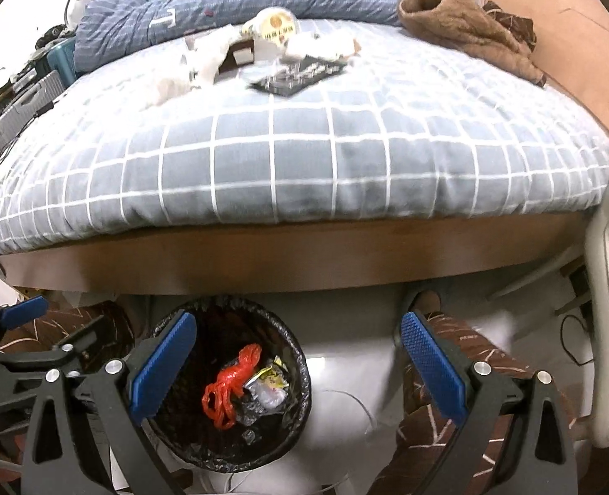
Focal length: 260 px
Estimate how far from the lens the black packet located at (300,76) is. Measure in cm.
Roughly 23.5 centimetres.
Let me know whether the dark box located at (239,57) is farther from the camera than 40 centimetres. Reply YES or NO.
NO.
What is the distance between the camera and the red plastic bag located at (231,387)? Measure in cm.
I'd say 42.5 centimetres.
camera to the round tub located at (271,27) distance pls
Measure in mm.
281 millimetres from the camera.
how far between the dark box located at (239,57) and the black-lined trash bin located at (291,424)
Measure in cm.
Looks like 51.8 centimetres.
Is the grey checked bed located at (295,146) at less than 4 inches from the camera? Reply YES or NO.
NO.
